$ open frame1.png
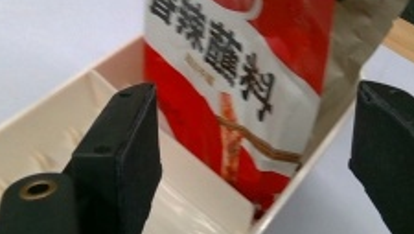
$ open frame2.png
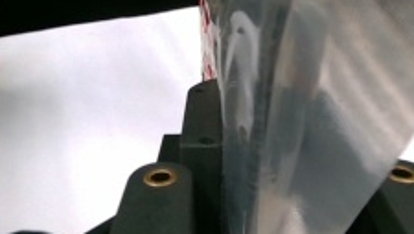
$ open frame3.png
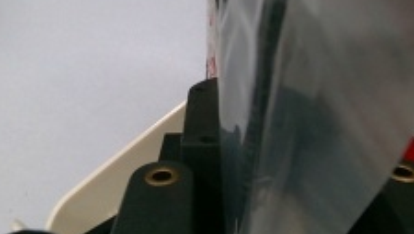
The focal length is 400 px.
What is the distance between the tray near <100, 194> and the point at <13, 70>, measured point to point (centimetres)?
18.4 cm.
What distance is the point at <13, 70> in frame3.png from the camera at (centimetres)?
34.6 cm.
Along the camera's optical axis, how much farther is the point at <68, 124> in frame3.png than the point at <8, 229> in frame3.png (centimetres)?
4.9 cm.
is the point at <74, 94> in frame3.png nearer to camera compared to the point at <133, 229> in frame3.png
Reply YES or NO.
NO.
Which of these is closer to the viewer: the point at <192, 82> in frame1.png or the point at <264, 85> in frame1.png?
The point at <264, 85> in frame1.png.
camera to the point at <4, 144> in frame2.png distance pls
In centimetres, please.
43.7 cm.
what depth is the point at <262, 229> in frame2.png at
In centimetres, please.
6.8 cm.
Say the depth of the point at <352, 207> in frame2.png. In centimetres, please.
6.7 cm.
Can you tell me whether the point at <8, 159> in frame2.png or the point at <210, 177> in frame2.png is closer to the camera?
The point at <210, 177> in frame2.png.
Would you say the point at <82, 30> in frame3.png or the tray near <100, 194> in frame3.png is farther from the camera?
The point at <82, 30> in frame3.png.
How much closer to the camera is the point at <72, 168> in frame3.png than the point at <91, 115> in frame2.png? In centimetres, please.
18.6 cm.
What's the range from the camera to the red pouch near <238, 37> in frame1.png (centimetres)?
17.1 cm.
